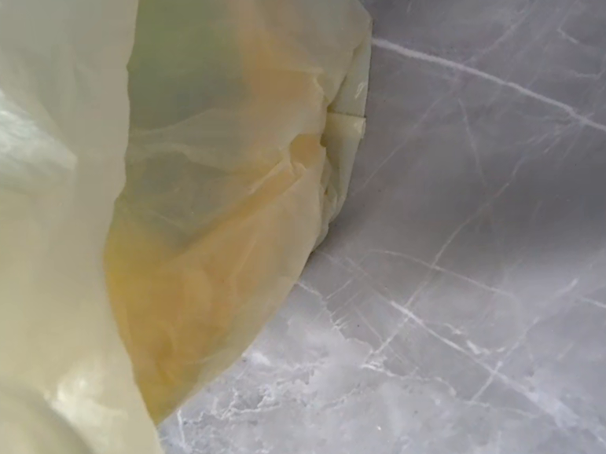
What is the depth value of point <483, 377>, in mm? 202 mm
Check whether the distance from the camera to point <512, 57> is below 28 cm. Yes
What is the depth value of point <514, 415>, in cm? 19.6 cm
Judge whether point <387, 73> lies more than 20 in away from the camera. No
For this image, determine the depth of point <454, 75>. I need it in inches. 8.5 in
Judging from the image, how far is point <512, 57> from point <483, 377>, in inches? 4.6 in
